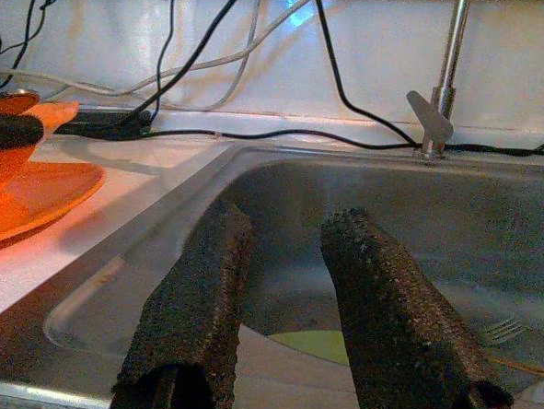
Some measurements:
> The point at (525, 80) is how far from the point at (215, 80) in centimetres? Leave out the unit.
41.8
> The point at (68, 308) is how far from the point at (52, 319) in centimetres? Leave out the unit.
0.8
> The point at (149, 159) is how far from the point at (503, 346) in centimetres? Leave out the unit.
43.9
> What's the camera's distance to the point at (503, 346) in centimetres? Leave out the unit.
40.3
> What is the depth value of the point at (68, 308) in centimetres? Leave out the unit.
14.2
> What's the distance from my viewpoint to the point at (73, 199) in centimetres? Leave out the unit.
22.2
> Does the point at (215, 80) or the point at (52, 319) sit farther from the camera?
point at (215, 80)
